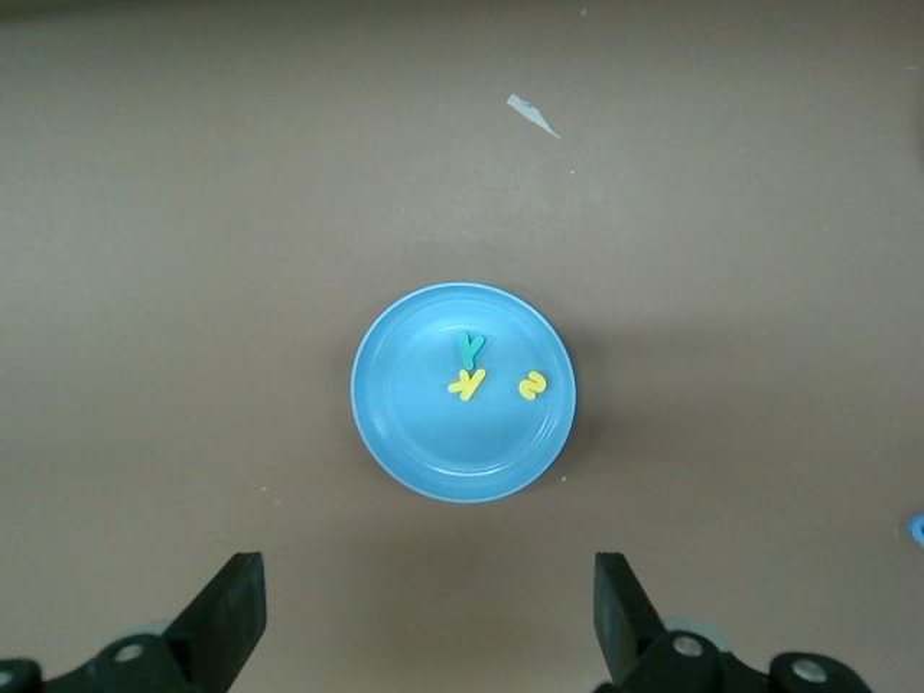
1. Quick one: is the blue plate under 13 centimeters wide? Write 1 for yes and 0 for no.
0
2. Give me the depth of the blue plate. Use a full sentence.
The blue plate has a depth from the camera of 50.7 centimeters.
